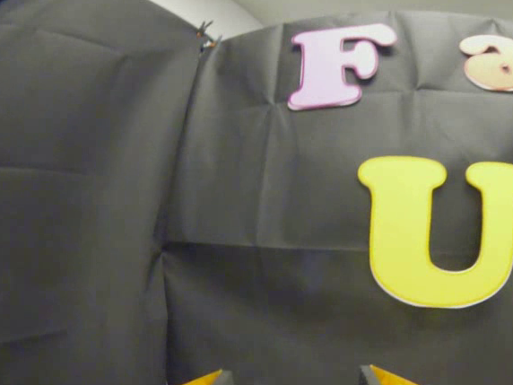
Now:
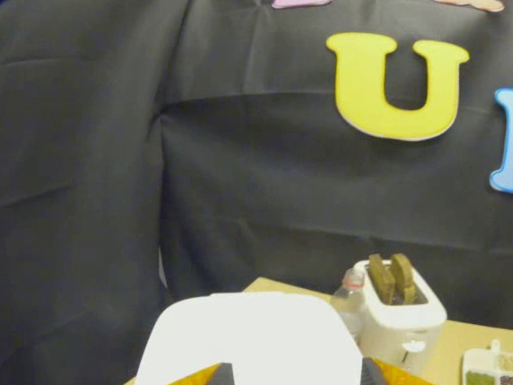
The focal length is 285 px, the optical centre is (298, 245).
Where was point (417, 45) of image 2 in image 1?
[470, 172]
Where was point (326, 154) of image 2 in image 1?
[357, 325]
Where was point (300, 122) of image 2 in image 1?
[327, 285]
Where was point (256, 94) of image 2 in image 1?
[272, 247]
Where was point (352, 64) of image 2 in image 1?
[391, 207]
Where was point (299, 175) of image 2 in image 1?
[326, 347]
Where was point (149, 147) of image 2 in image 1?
[151, 290]
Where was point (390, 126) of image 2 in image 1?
[435, 293]
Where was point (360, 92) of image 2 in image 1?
[400, 250]
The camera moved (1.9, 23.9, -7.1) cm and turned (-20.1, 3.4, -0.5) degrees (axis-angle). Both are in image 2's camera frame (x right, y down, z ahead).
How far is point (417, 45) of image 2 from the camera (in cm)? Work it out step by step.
Same point in image 1: (470, 172)
Lens distortion: too large to triangulate
Estimated depth ≈ 49.6 cm
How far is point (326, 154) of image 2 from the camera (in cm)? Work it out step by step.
Same point in image 1: (357, 325)
Lens distortion: too large to triangulate
Estimated depth ≈ 67.5 cm
